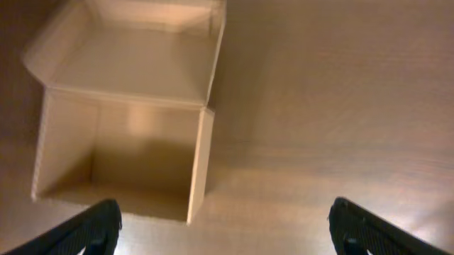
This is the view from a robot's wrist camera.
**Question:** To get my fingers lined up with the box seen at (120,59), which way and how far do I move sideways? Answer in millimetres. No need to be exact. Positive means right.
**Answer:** -141

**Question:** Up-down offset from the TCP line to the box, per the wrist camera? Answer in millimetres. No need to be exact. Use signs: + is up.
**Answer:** 21

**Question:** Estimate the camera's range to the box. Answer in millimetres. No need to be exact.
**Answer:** 301

